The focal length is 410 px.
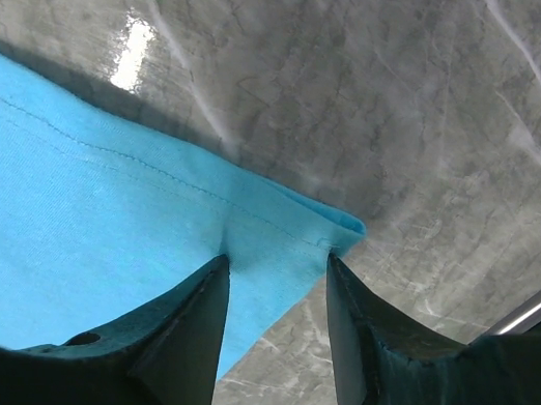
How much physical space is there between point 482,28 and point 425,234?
7.0cm

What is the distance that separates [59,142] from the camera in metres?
0.12

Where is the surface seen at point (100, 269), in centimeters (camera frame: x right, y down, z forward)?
(-6.2, 2.5, 15.1)

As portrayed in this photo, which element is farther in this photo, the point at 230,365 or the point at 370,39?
the point at 230,365

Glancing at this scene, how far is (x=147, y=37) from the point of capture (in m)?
0.11

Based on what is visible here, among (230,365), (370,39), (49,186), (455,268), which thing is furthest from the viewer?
(230,365)

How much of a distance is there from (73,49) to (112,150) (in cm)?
2.8

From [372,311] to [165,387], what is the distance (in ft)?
0.15

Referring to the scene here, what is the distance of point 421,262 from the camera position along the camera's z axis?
0.15 m

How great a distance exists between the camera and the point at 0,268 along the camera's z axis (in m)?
0.15

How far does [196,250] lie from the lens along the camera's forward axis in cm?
14.6

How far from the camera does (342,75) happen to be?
11.1 cm

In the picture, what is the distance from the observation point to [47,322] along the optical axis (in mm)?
171

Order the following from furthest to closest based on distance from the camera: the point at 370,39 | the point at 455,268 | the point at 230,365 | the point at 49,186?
the point at 230,365 → the point at 455,268 → the point at 49,186 → the point at 370,39

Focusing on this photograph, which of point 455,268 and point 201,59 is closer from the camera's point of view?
point 201,59

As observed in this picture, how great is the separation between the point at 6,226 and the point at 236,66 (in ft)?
0.32

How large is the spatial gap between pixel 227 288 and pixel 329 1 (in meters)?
0.10

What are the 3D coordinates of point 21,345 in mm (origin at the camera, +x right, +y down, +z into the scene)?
(-109, 63, 180)

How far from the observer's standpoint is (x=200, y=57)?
109 millimetres

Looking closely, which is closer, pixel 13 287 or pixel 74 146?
pixel 74 146

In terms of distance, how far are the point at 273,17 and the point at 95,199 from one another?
0.08 m

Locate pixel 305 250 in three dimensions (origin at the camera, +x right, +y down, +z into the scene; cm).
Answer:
(1.3, 1.7, 14.7)

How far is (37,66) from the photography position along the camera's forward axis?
0.11 m
